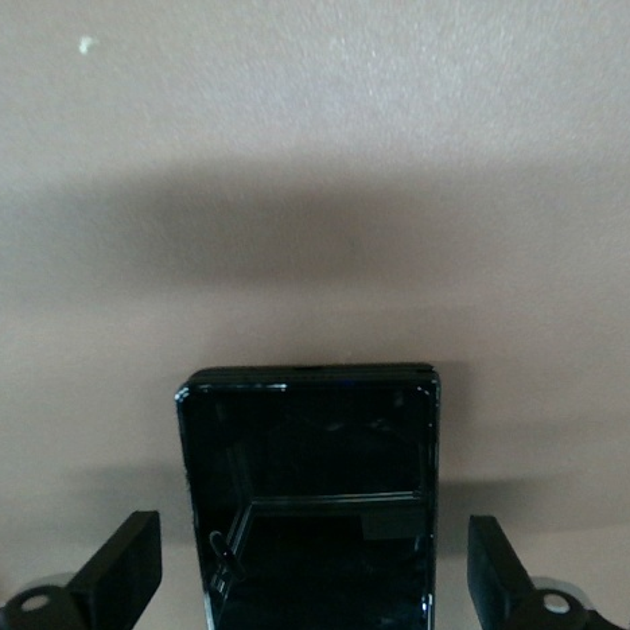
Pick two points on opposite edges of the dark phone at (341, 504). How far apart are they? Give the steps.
Actual span ~ 6.9 cm
Edge pixels: (193, 504), (435, 504)
Apparent span = 435 - 193 = 242 px
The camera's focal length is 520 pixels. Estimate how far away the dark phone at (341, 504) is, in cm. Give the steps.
Distance = focal length * actual span / apparent span = 520 * 6.9 / 242 = 14.8 cm
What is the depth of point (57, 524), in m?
0.165
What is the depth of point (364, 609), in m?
0.160
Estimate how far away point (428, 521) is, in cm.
15.1
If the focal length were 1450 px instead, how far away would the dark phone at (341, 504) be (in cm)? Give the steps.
Distance = focal length * actual span / apparent span = 1450 * 6.9 / 242 = 41.3 cm
